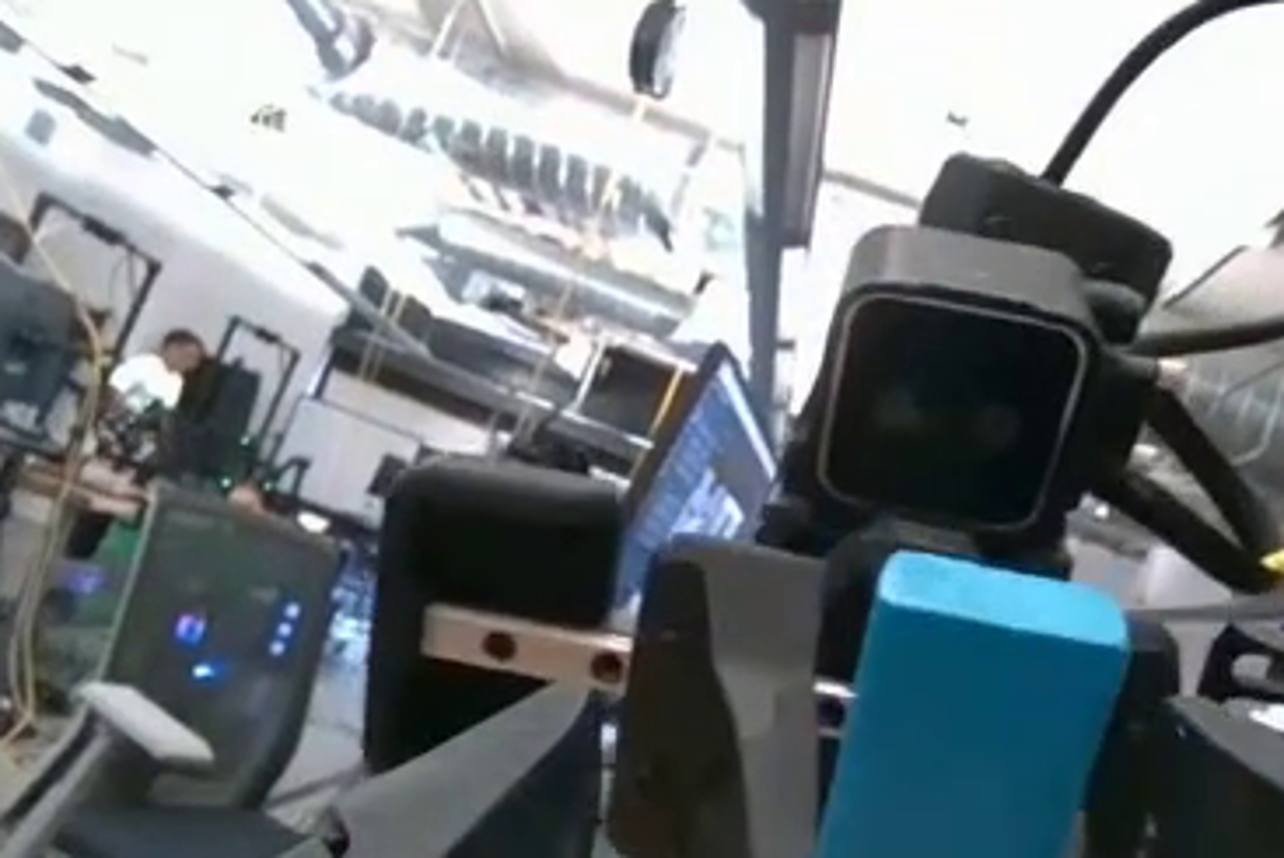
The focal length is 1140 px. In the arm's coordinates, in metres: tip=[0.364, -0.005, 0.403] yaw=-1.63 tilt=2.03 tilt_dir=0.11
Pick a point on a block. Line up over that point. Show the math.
Block: at (942, 838)
Where the gripper would land: (897, 748)
Gap right in the picture: about 0.007 m
Gap up in the picture: about 0.009 m (measured in the arm's xy plane; from this camera angle, the point appears below the landing spot)
Picture right, in the arm's axes = (cos(yaw), sin(yaw)) = (cos(-1.63), sin(-1.63)) = (-0.059, -0.998)
Picture up, in the arm's axes = (-sin(yaw), cos(yaw)) = (0.998, -0.059)
Move = gap right * picture right + gap up * picture up = 0.007 * (-0.059, -0.998) + 0.009 * (0.998, -0.059) = (0.009, -0.008) m
Goal = tip + move = (0.364, -0.005) + (0.009, -0.008) = (0.373, -0.013) m
Length of the move = sqrt(0.009^2 + (-0.008)^2) = 0.012 m
Lined up already (within 0.02 m)? 0.012 < 0.02, so yes
